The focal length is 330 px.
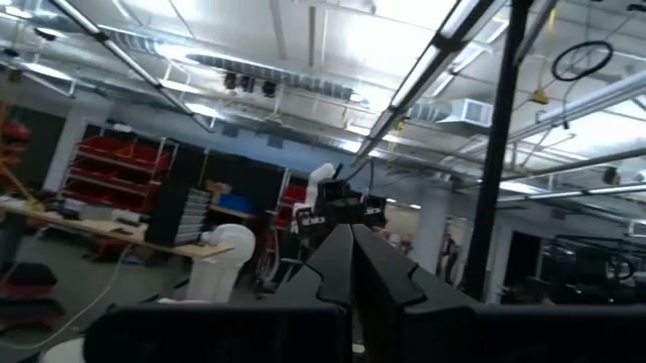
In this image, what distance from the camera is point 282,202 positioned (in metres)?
3.835

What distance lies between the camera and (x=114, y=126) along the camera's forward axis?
13.376 feet

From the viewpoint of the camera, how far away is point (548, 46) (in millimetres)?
2231

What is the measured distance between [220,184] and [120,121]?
1.703 metres

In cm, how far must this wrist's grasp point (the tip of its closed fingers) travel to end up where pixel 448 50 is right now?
203.2

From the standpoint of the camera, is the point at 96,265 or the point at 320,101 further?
the point at 320,101

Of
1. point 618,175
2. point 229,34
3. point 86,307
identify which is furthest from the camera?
point 618,175

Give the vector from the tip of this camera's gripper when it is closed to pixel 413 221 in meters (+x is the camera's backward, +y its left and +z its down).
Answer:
(-4.332, -1.189, 0.484)

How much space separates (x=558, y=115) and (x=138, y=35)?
3924mm

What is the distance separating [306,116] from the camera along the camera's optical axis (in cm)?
426.0

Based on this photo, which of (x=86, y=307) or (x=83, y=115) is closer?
(x=86, y=307)

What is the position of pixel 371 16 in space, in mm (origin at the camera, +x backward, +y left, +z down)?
(-2469, -356, -1275)

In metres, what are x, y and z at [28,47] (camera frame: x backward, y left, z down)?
(-3.830, 3.503, -1.615)

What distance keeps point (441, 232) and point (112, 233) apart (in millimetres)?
3769

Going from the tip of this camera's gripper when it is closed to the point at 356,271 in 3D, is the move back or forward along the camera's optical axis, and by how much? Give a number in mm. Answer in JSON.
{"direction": "back", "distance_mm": 23}

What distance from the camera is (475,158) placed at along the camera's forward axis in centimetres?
424.7

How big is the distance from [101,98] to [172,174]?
5.280ft

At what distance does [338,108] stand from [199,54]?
5.582ft

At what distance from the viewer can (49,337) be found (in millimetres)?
1972

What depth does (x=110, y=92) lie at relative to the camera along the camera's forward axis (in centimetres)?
431.5

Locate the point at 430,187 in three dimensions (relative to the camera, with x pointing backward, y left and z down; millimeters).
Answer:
(-4551, -1469, 37)

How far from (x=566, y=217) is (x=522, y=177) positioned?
89.9 centimetres

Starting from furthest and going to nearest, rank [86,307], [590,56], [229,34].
[229,34] → [86,307] → [590,56]

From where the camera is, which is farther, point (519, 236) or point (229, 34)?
point (519, 236)

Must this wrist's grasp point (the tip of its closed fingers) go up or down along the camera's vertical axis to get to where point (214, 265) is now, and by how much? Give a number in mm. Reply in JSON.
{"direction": "down", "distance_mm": 616}

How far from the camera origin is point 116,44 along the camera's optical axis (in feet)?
11.167

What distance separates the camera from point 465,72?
2.864m
